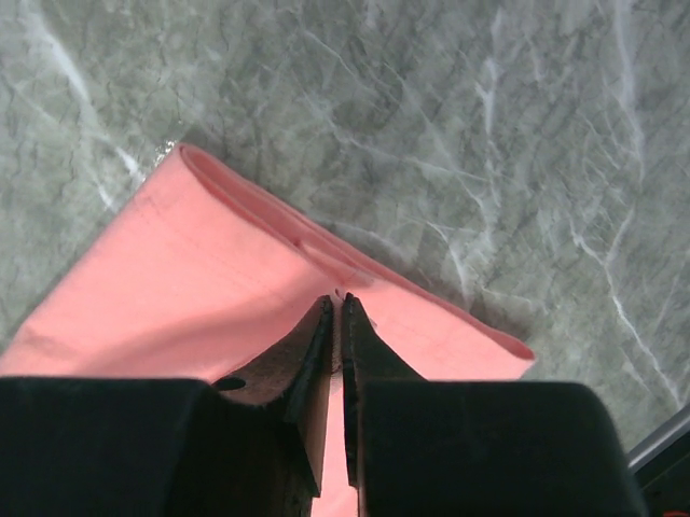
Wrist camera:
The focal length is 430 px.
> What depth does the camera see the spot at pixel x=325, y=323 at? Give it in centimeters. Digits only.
11.8
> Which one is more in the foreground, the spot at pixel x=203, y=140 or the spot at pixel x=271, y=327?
spot at pixel x=203, y=140
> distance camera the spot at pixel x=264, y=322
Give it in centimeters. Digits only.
18.0
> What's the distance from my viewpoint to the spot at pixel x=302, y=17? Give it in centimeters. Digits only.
13.8
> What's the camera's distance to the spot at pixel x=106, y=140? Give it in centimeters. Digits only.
14.6
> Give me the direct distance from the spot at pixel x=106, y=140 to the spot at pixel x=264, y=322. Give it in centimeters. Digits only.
9.1
